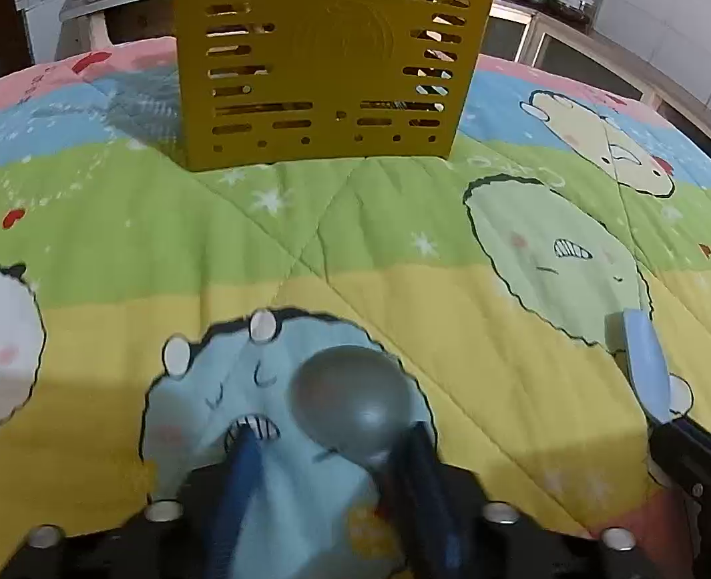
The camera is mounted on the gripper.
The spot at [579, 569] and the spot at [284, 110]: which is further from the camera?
spot at [284, 110]

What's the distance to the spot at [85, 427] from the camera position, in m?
0.106

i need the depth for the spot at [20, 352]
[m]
0.116

